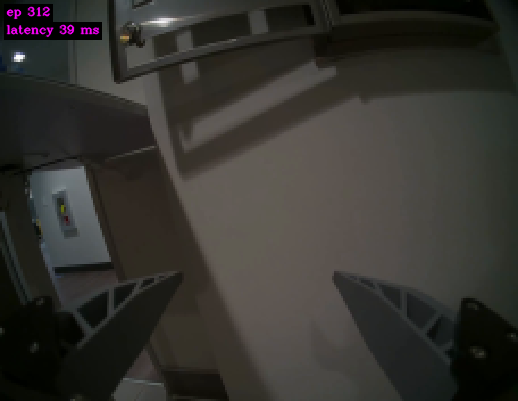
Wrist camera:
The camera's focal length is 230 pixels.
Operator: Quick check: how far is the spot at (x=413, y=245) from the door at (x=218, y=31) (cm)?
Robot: around 43.2cm
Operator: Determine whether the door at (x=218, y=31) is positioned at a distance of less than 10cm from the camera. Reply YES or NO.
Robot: NO
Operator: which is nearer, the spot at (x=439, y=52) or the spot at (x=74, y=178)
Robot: the spot at (x=439, y=52)
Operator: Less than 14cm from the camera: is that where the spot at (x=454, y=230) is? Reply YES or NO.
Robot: NO
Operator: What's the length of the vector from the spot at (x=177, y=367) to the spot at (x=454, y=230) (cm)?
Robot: around 101.9cm
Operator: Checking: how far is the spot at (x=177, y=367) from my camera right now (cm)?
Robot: around 80.1cm
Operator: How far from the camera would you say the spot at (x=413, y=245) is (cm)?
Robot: around 33.9cm
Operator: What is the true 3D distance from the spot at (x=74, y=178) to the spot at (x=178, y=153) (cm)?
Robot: around 310.9cm
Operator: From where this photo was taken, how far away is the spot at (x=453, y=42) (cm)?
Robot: around 27.2cm
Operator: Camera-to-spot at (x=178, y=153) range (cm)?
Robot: around 37.3cm
